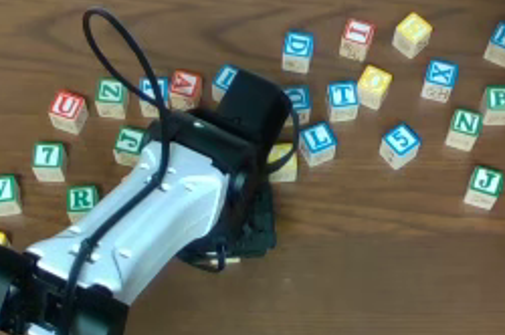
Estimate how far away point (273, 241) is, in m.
0.84
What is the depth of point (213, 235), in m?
0.80
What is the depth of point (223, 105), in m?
0.74
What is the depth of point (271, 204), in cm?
84.7
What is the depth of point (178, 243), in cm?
62.8
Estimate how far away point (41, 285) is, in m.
0.52
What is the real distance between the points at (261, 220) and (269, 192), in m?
0.03
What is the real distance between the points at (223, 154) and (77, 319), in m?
0.21
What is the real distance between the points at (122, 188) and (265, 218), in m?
0.27
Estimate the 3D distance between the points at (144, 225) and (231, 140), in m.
0.13
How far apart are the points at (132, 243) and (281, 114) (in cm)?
26.0
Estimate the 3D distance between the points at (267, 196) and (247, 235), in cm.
4.1
